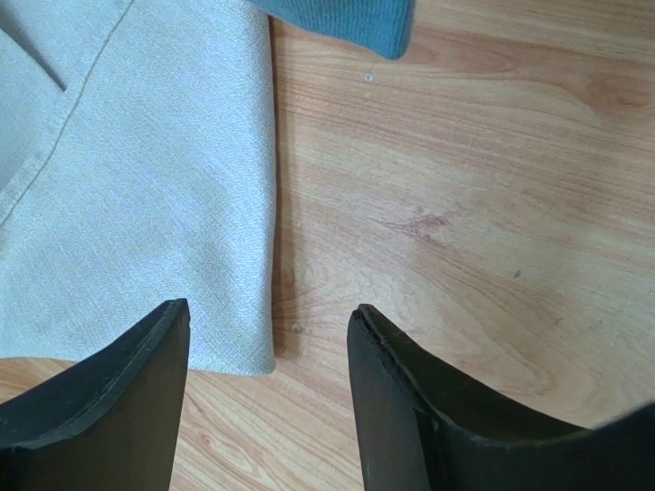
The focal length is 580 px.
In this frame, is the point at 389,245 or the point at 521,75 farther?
the point at 389,245

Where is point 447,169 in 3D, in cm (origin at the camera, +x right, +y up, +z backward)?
(4.3, 2.7, -21.4)

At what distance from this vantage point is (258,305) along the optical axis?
23.3 cm

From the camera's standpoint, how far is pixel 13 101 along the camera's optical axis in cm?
30.0

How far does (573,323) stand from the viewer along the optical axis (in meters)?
0.20

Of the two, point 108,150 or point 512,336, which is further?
point 108,150

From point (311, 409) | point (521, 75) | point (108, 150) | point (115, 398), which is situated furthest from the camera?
point (108, 150)

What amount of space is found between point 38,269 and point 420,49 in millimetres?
219

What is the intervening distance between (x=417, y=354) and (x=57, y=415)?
6.2 cm

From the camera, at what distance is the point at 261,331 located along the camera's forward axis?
233 mm

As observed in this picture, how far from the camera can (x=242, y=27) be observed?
241 millimetres

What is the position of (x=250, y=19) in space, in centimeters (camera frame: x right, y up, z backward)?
(-3.2, 9.3, -23.5)

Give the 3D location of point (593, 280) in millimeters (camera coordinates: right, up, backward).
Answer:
(86, -12, -197)

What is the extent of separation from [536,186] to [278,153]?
0.331ft

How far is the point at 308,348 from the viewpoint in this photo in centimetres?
24.3

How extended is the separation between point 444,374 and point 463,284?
122 mm

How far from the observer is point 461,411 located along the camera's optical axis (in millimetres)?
79

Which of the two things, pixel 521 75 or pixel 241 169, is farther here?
pixel 241 169

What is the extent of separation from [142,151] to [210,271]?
0.07m

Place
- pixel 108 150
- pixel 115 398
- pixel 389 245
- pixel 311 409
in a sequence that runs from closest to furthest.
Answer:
pixel 115 398 → pixel 389 245 → pixel 311 409 → pixel 108 150

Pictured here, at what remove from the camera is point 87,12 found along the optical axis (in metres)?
0.28

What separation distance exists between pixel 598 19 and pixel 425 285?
103 mm

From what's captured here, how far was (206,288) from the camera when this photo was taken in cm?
24.2
